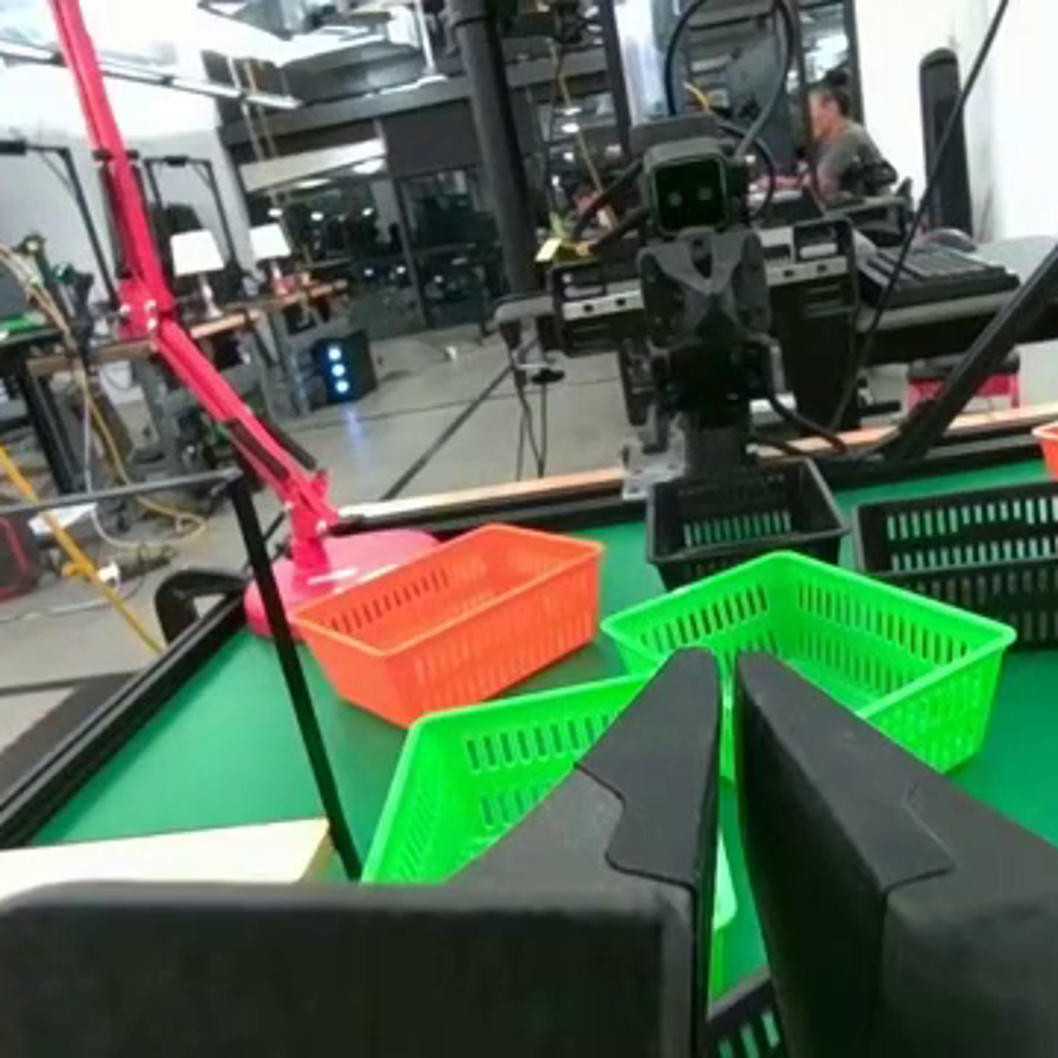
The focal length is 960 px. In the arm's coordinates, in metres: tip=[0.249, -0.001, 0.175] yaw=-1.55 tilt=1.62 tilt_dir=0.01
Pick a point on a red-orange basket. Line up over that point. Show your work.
Red-orange basket: pixel (454, 627)
Going straight down, the gripper lands: below the image
Gap right in the image ≈ -0.125 m
Gap up in the image ≈ 0.360 m
Image right, in the arm's axes = (cos(yaw), sin(yaw)) = (cos(-1.55), sin(-1.55)) = (0.021, -1.000)
Image up, in the arm's axes = (-sin(yaw), cos(yaw)) = (1.000, 0.021)
Move = gap right × image right + gap up × image up = -0.125 × (0.021, -1.000) + 0.360 × (1.000, 0.021) = (0.357, 0.133) m
New position = tip + move = (0.249, -0.001) + (0.357, 0.133) = (0.606, 0.132) m
Length of the move = √(0.357² + 0.133²) = 0.381 m
Lined up before moving (within 0.02 m)? 0.381 ≥ 0.02, so no
